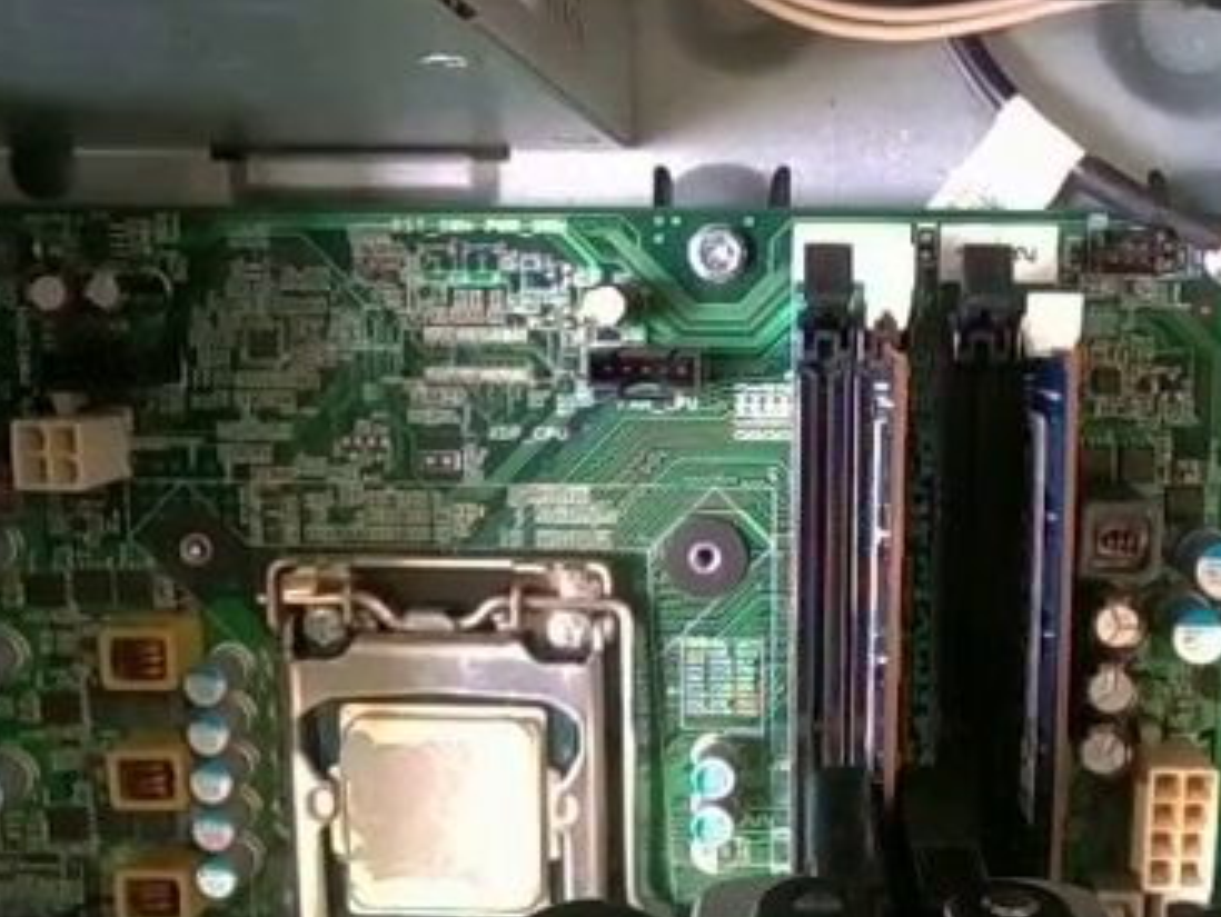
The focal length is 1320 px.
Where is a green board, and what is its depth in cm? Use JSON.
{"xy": [345, 381], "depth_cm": 18.9}
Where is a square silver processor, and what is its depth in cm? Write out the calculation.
Pixel: (438, 841)
Endpoints: (341, 813), (548, 813)
Size in the image = 548 - 341 = 207 px
Real size ≈ 3.0 cm
Depth = focal length * real size / size in the image = 1320 * 3.0 / 207 = 19.1 cm
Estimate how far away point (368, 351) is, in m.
0.189
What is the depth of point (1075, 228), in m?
0.185
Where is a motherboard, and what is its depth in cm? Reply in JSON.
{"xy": [248, 601], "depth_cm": 19.4}
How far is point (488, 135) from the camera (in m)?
0.176
